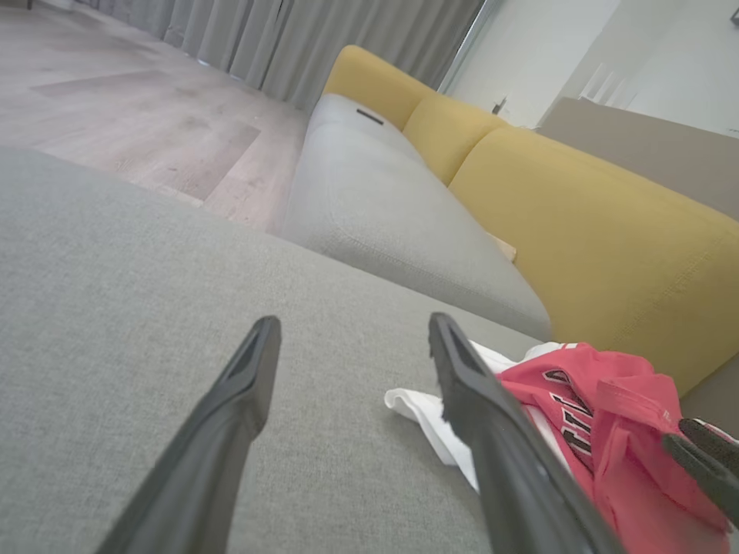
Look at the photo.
**Question:** Verify: the surface at (724, 484) has smaller depth from the camera than the surface at (65, 28). Yes or no?
**Answer:** yes

**Question:** Give the depth of the surface at (287, 98) relative to the camera. No need to be exact.
**Answer:** around 11 feet

**Question:** What is the direct line distance between the surface at (134, 65) and the surface at (199, 322)? No need to be exact.
**Answer:** around 8 feet

**Question:** Order the surface at (284, 412) and the surface at (134, 65) by distance to the camera: which is closest?
**Answer:** the surface at (284, 412)

**Question:** distance from camera to the surface at (673, 88)? No need to be exact.
**Answer:** around 5 feet

